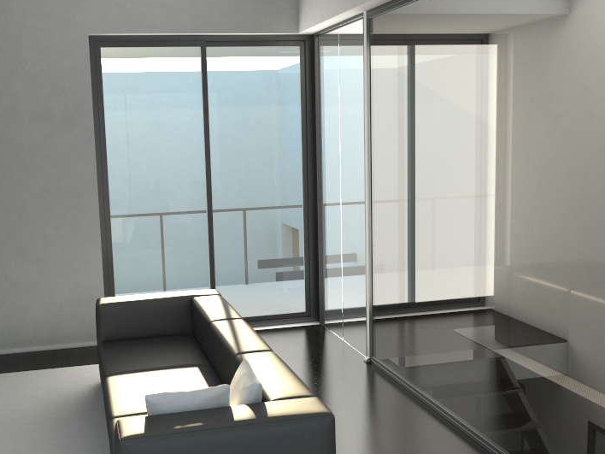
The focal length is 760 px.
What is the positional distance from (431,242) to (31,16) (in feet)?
12.4

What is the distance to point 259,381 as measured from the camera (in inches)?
133

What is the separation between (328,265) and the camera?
6.94 meters

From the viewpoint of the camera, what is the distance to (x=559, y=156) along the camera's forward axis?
3.62m

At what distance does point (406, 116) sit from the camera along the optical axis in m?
5.17

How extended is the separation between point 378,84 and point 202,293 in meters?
2.00

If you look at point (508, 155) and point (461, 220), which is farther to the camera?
point (461, 220)

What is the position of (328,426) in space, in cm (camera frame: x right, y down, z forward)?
(11, 84, 320)

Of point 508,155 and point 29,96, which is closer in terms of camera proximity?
point 508,155

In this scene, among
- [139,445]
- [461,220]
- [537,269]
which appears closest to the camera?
[139,445]

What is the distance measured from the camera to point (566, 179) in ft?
11.7

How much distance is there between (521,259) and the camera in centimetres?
396

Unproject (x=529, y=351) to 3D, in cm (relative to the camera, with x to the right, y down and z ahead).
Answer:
(115, 64, 394)

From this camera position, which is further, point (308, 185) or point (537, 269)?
point (308, 185)

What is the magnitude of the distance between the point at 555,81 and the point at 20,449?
357cm

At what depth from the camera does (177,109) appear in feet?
22.0

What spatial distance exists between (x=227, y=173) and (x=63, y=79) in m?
1.66

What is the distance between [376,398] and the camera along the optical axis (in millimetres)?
5236

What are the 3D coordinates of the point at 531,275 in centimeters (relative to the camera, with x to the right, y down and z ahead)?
(114, 25, 389)

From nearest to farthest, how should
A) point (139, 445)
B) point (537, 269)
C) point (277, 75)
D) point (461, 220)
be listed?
point (139, 445)
point (537, 269)
point (461, 220)
point (277, 75)

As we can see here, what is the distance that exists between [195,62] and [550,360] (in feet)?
13.8

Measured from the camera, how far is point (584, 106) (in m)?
3.44

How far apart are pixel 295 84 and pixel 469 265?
317cm
